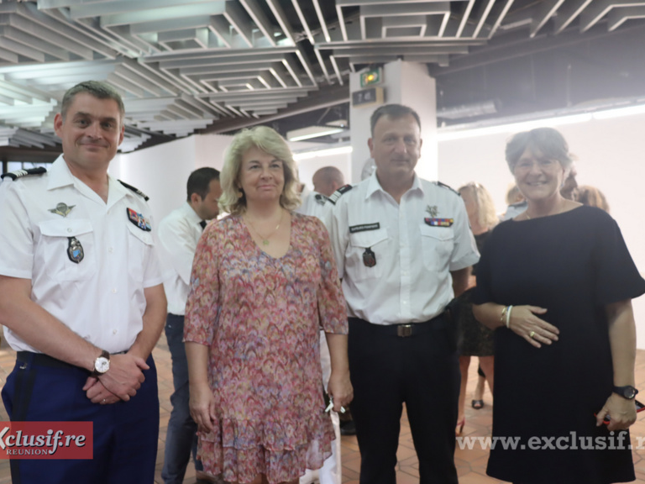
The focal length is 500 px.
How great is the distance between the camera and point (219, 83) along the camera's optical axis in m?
6.15

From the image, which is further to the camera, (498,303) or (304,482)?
(304,482)

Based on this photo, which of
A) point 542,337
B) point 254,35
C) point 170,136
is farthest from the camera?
point 170,136

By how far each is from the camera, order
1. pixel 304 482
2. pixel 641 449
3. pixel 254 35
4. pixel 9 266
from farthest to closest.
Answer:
1. pixel 254 35
2. pixel 641 449
3. pixel 304 482
4. pixel 9 266

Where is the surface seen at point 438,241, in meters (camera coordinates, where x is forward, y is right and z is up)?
(2.16, 0.50, 0.00)

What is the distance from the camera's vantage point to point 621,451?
69.4 inches

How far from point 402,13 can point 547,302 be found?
3.06 m

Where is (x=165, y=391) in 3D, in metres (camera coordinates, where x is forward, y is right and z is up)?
(4.68, -1.47, -1.41)

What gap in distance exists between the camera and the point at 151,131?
31.4ft

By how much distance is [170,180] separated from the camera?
9.25 metres

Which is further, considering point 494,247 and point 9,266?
point 494,247

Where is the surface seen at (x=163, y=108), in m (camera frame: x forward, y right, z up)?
(7.33, -2.34, 1.96)

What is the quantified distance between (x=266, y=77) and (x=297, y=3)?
1981 millimetres

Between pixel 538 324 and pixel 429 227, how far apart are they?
0.60m

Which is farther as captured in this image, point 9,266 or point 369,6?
point 369,6

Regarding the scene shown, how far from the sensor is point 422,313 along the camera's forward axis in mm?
2057

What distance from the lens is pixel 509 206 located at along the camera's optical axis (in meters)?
4.33

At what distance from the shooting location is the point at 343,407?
182 centimetres

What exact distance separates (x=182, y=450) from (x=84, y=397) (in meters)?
1.27

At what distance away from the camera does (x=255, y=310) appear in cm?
166

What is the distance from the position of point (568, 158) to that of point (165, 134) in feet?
30.4

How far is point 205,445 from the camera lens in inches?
65.2

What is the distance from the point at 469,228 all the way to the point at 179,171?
7512mm
